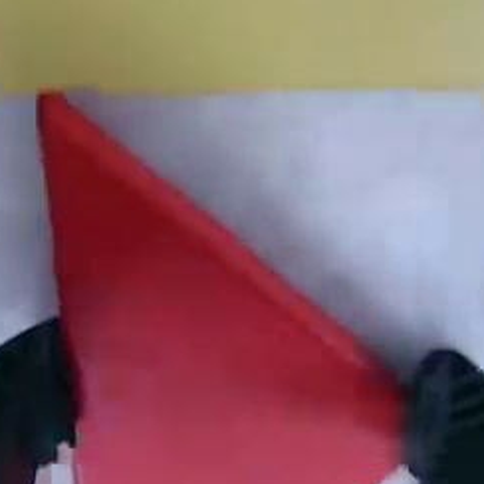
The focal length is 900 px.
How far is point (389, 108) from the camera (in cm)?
11.5
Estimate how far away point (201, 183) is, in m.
0.12
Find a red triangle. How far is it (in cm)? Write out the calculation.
Pixel: (239, 419)
Opposite edges: (79, 386), (384, 369)
Span in pixels = √((384 - 79)² + (386 - 369)²) = 305 px
True span ≈ 4.3 cm
Distance from the camera = focal length × true span / span in pixels = 900 × 4.3 / 305 = 12.7 cm
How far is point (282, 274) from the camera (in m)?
0.12
